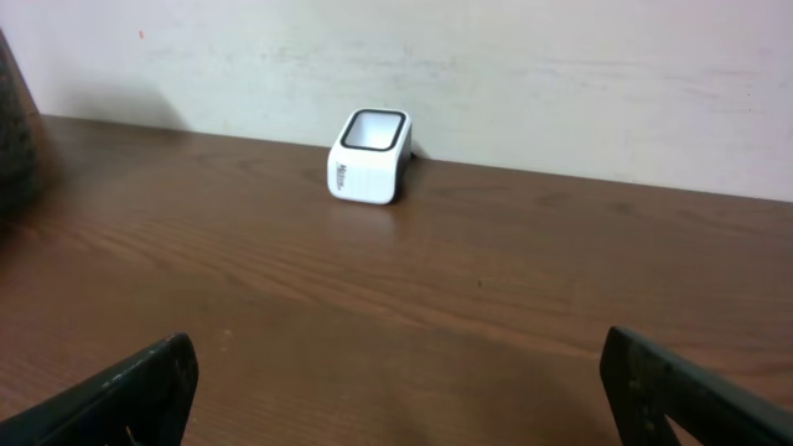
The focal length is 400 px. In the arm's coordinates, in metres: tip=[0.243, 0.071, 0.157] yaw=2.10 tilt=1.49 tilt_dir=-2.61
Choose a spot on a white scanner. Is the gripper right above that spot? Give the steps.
White scanner: at (369, 150)
Going straight down, the gripper lands: below the picture
Error right in the picture ≈ -0.033 m
Error up in the picture ≈ 0.399 m
Picture right, in the arm's axes = (cos(yaw), sin(yaw)) = (cos(2.10), sin(2.10)) = (-0.505, 0.863)
Picture up, in the arm's axes = (-sin(yaw), cos(yaw)) = (-0.863, -0.505)
Move = error right * picture right + error up * picture up = -0.033 * (-0.505, 0.863) + 0.399 * (-0.863, -0.505) = (-0.328, -0.230) m
Goal = tip + move = (0.243, 0.071) + (-0.328, -0.230) = (-0.085, -0.159) m
Distance to move = sqrt((-0.328)^2 + (-0.230)^2) = 0.401 m
Lined up (within 0.02 m)? 0.401 >= 0.02, so no
